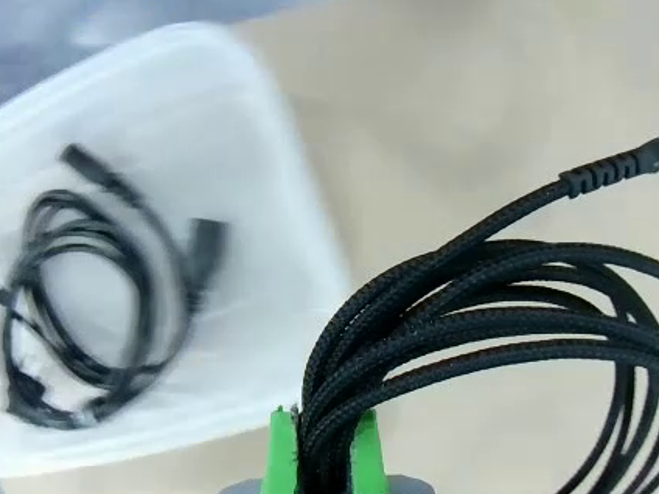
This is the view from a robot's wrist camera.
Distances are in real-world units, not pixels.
Measured point to point, the spot at column 62, row 0 and the spot at column 552, row 236 are 1389 millimetres apart.
Along the camera's viewing axis, the spot at column 292, row 53 is 364 millimetres out.
From where the picture was taken, the spot at column 62, row 0 is about 1264 millimetres away.
Between the spot at column 415, row 330 and the spot at column 159, row 361, the one that lies farther from the camera is the spot at column 159, row 361.
The spot at column 159, row 361 lies at a distance from the spot at column 415, row 213 of about 211 millimetres.
The spot at column 415, row 213 sits 371 millimetres from the camera.
